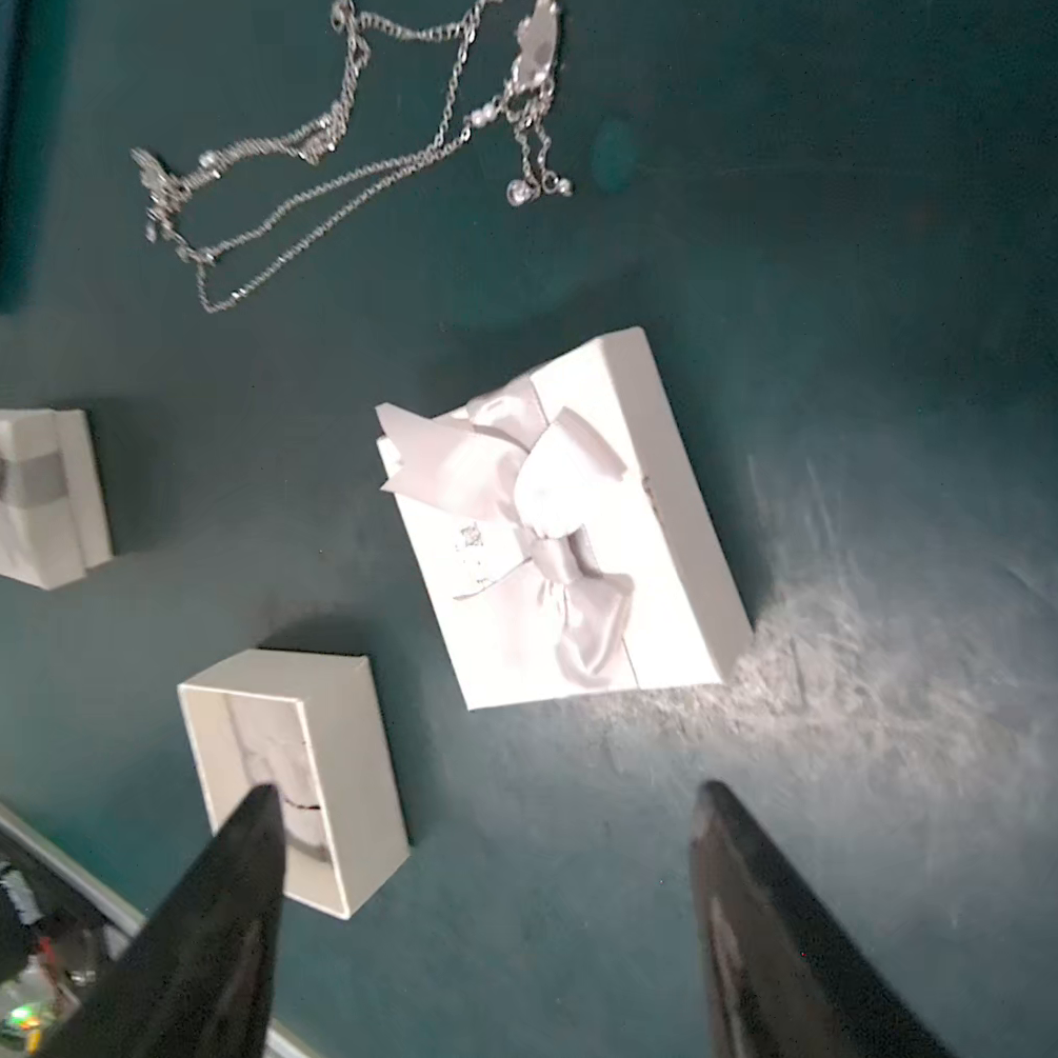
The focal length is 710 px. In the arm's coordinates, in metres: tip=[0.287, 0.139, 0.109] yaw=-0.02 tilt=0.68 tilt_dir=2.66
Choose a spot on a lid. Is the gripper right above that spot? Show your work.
Lid: at (570, 531)
Going straight down, the gripper lands at: (677, 625)
Error right in the image ≈ -0.025 m
Error up in the image ≈ 0.015 m
Image right, in the arm's axes = (cos(yaw), sin(yaw)) = (cos(-0.02), sin(-0.02)) = (1.000, -0.020)
Image up, in the arm's axes = (-sin(yaw), cos(yaw)) = (0.020, 1.000)
Move = error right × image right + error up × image up = -0.025 × (1.000, -0.020) + 0.015 × (0.020, 1.000) = (-0.025, 0.015) m
Goal = tip + move = (0.287, 0.139) + (-0.025, 0.015) = (0.262, 0.154) m
Distance to move = √((-0.025)² + 0.015²) = 0.029 m
Lined up (within 0.02 m)? 0.029 ≥ 0.02, so no
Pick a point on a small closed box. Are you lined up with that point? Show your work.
Small closed box: at (33, 510)
Going straight down, the gripper lands at: (677, 625)
Error right in the image ≈ -0.291 m
Error up in the image ≈ -0.026 m, ignoring height (the point only appears above the landing spot because of the viewpoint)
Image right, in the arm's axes = (cos(yaw), sin(yaw)) = (cos(-0.02), sin(-0.02)) = (1.000, -0.020)
Image up, in the arm's axes = (-sin(yaw), cos(yaw)) = (0.020, 1.000)
Move = error right × image right + error up × image up = -0.291 × (1.000, -0.020) + (-0.026) × (0.020, 1.000) = (-0.292, -0.020) m
Goal = tip + move = (0.287, 0.139) + (-0.292, -0.020) = (-0.005, 0.119) m
Distance to move = √((-0.292)² + (-0.020)²) = 0.293 m
Lined up (within 0.02 m)? 0.293 ≥ 0.02, so no
